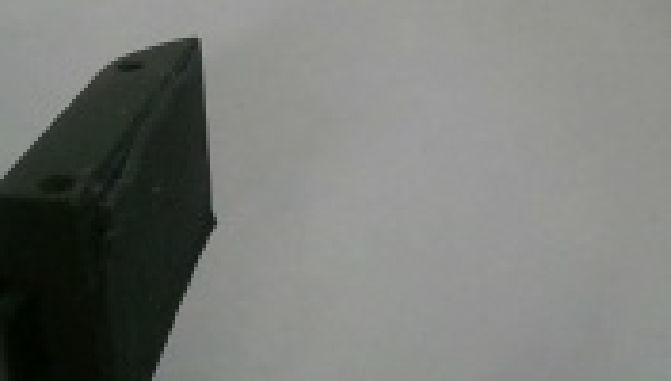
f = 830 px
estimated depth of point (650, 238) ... 7.9 in
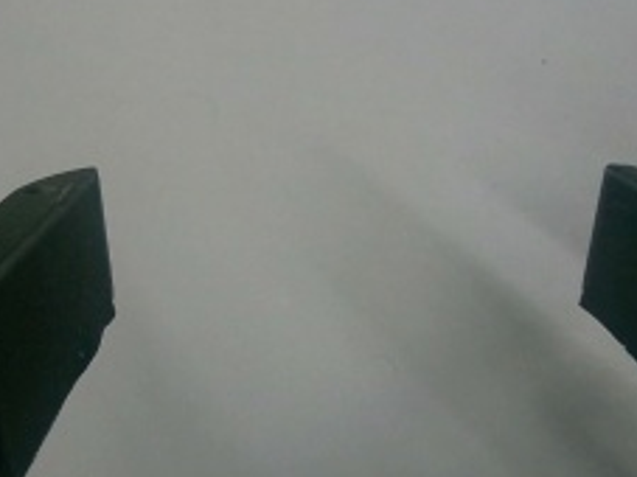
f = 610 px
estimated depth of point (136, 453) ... 5.9 in
